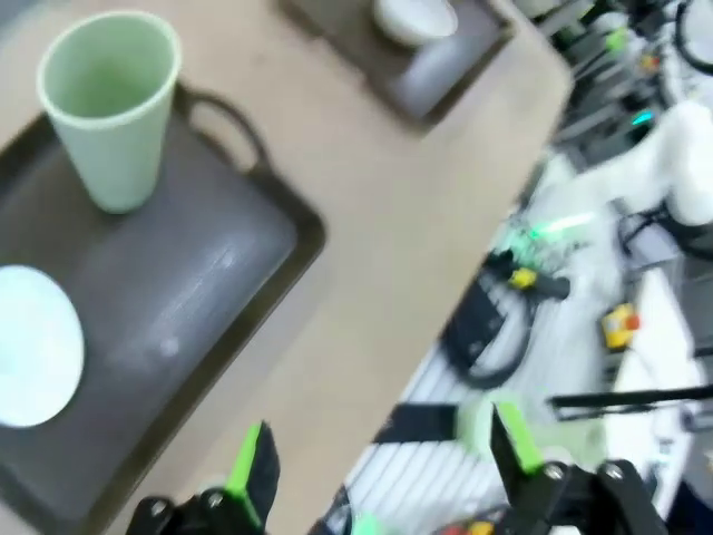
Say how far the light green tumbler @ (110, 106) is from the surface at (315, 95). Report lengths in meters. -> 0.261m
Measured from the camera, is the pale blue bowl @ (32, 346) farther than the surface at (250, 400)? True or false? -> False
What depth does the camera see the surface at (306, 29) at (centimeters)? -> 46.5cm
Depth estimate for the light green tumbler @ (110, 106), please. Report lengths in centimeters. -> 25.7cm
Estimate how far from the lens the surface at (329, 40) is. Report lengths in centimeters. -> 48.1cm
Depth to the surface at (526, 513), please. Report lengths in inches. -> 3.0in
